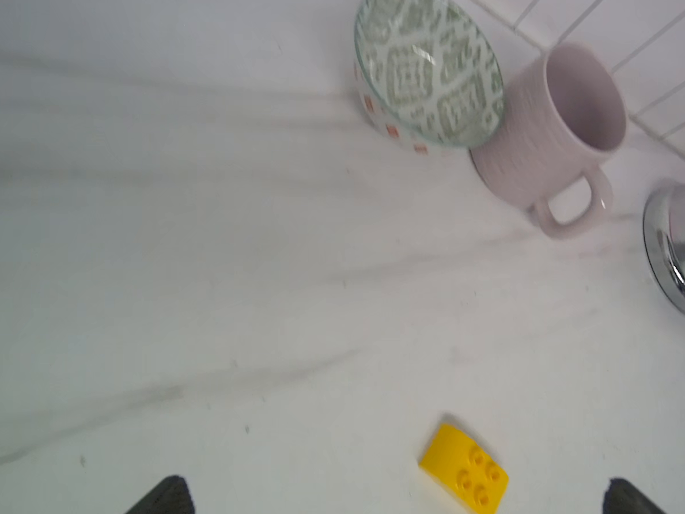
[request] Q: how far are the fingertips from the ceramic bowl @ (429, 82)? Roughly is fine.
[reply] 29 centimetres away.
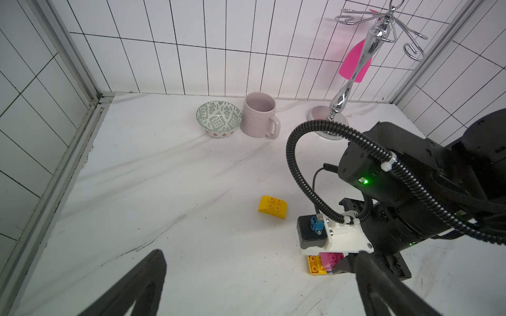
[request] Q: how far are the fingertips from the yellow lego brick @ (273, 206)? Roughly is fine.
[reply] 30 centimetres away.
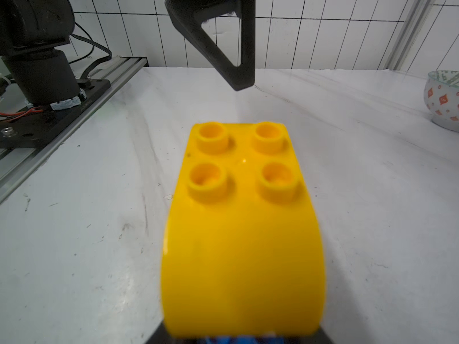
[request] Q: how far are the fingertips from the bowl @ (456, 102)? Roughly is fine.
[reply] 35 centimetres away.
